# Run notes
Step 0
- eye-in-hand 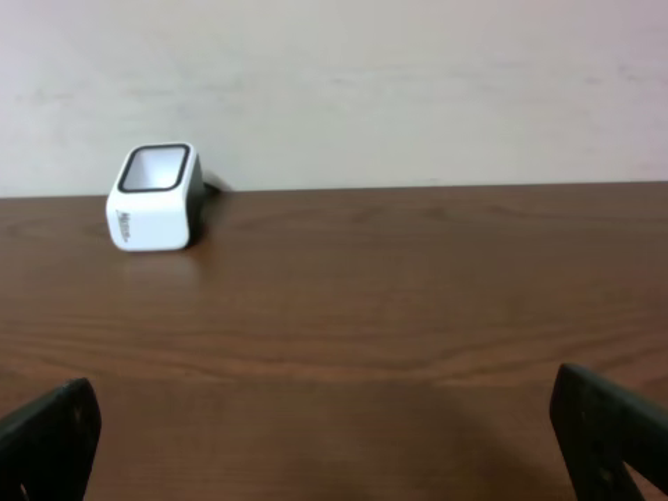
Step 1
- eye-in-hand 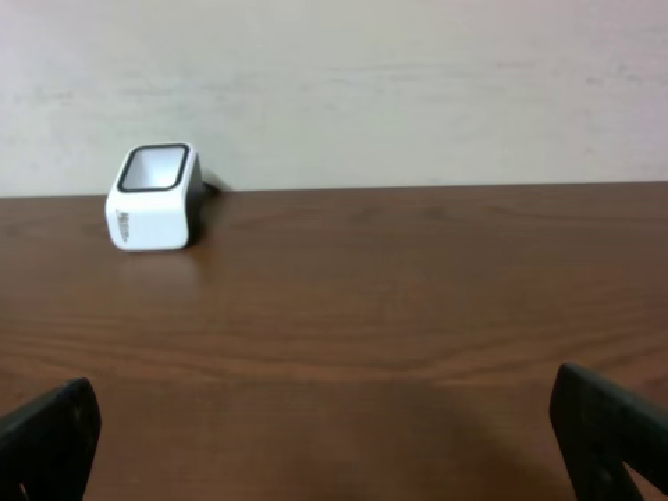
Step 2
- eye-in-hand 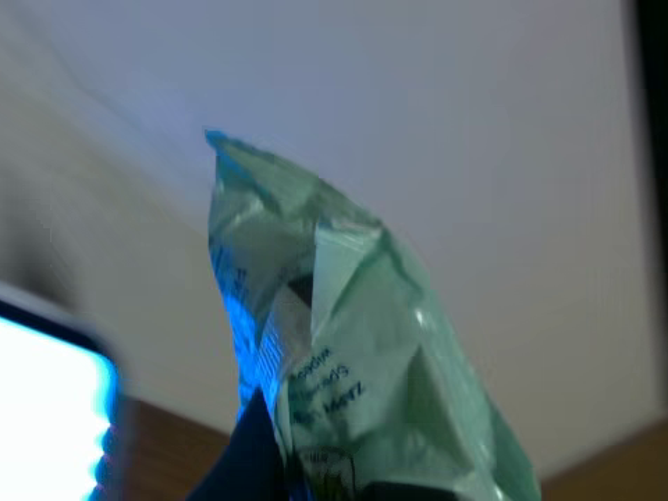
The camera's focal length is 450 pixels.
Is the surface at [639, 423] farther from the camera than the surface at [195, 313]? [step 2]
yes
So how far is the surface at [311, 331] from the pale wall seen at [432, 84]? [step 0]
34.1 cm
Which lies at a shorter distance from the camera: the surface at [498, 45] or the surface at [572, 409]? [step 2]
the surface at [498, 45]
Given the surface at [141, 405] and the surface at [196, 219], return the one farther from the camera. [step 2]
the surface at [141, 405]
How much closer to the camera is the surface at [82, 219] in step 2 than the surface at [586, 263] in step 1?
25.0 cm
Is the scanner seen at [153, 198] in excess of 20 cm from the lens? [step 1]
yes
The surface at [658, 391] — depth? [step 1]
30.5 cm
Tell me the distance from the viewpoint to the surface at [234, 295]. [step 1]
41.5 cm
